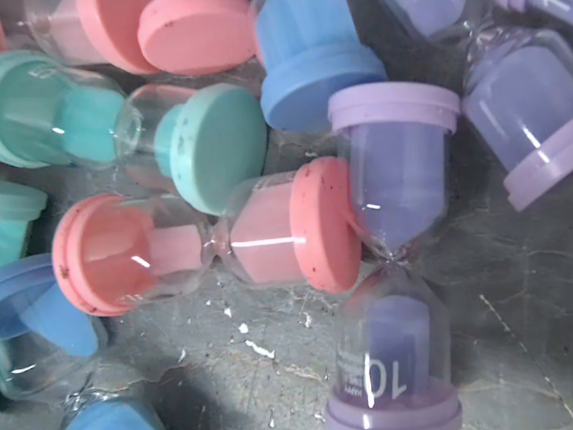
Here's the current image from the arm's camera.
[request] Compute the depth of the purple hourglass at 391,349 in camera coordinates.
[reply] 13.6 centimetres
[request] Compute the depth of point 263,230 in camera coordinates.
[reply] 15.7 centimetres
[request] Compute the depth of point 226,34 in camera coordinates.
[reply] 18.2 centimetres
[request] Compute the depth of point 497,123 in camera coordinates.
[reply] 12.8 centimetres
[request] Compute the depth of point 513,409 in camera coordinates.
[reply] 15.1 centimetres
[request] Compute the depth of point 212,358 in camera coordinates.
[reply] 20.7 centimetres
